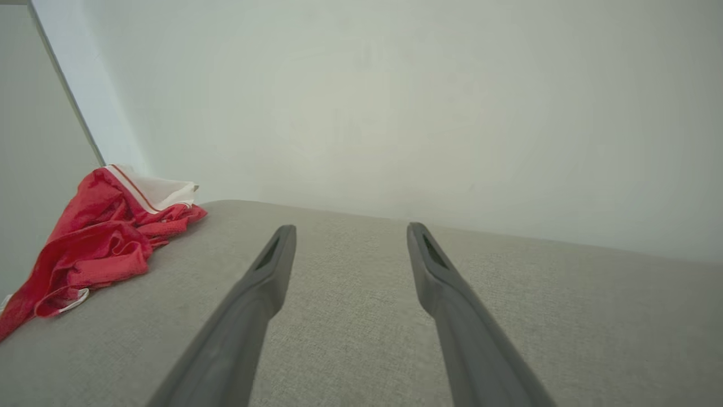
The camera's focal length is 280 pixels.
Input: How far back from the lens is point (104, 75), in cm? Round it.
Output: 85 centimetres
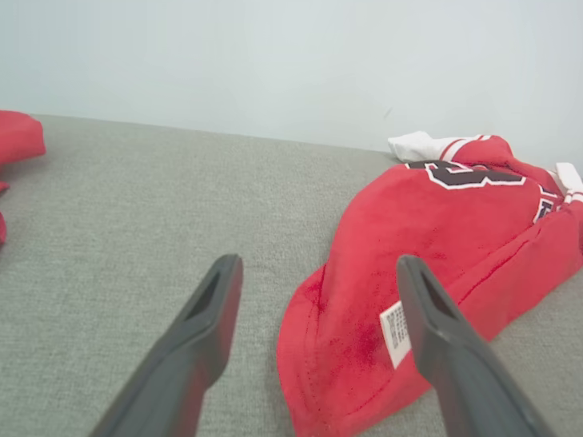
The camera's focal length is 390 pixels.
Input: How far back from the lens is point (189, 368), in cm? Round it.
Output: 7 centimetres
